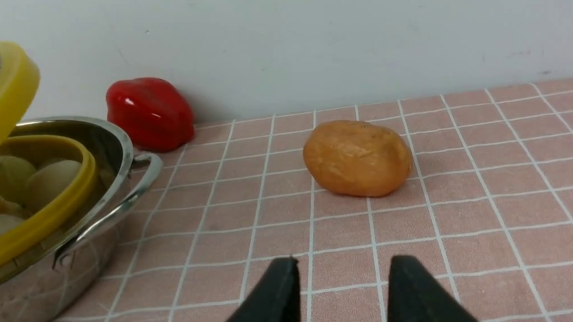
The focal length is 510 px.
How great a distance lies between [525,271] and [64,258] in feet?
0.90

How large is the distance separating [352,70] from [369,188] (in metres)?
0.18

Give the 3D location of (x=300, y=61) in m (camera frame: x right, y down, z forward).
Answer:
(0.014, -0.099, 0.508)

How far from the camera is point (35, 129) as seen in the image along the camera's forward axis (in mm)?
430

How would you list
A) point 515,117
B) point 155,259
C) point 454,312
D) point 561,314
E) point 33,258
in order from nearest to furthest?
1. point 454,312
2. point 561,314
3. point 33,258
4. point 155,259
5. point 515,117

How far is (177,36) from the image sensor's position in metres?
0.50

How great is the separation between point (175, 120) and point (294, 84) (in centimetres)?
12.4

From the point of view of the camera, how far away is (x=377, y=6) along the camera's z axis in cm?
46.7

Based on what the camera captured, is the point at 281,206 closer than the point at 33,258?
No

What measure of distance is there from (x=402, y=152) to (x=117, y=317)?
0.722ft

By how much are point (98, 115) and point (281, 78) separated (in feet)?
0.68

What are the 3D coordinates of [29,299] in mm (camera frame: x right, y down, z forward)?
(-150, 81, 308)

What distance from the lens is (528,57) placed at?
481 millimetres

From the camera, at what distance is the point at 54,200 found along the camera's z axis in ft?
1.07

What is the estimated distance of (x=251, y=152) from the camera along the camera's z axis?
476 mm

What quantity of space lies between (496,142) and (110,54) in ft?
1.24

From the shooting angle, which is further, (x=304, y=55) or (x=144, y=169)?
(x=304, y=55)

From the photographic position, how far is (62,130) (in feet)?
1.39

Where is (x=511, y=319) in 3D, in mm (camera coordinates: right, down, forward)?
(122, 86, 272)

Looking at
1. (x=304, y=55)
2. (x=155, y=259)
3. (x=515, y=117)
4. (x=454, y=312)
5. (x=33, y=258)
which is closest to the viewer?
(x=454, y=312)

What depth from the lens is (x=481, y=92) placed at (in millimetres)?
485

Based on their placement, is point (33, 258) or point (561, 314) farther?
point (33, 258)

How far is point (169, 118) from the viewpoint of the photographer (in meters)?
0.49
